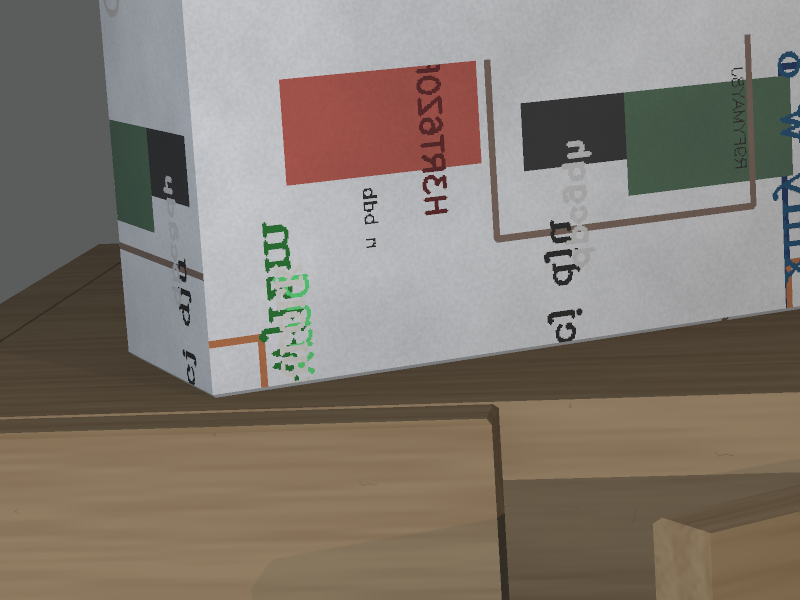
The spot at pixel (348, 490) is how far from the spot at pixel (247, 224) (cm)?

6 centimetres

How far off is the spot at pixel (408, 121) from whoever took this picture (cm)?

47 centimetres

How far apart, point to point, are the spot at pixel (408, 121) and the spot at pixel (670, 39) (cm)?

6 centimetres

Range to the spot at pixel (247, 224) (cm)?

46 centimetres

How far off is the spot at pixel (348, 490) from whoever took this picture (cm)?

43 centimetres

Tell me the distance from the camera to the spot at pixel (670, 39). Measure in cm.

49 centimetres

